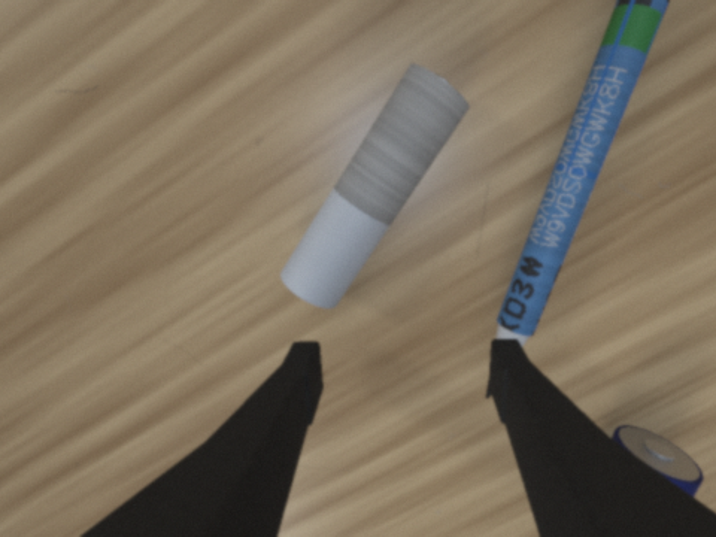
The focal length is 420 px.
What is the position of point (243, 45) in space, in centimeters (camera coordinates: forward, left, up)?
(11.4, 2.9, 5.9)

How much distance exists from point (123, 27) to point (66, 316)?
0.09m

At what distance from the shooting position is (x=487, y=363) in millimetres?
134

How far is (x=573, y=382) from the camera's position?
0.13m

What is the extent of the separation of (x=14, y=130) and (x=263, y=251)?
0.07 metres

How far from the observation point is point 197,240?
5.11 inches

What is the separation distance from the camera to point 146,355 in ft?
0.47

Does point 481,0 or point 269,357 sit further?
point 269,357

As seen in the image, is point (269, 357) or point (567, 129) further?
point (269, 357)

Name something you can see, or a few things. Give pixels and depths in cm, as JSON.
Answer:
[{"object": "marker", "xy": [579, 163], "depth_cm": 10.4}, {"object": "battery", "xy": [375, 187], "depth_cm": 10.3}]

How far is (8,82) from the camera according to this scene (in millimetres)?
121

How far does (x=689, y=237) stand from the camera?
118mm

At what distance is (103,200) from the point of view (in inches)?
5.06

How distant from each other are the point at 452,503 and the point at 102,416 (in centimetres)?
12.5

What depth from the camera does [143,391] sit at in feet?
0.48

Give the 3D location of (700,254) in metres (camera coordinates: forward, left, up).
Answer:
(0.119, -0.106, 0.004)

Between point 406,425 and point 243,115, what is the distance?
0.361ft
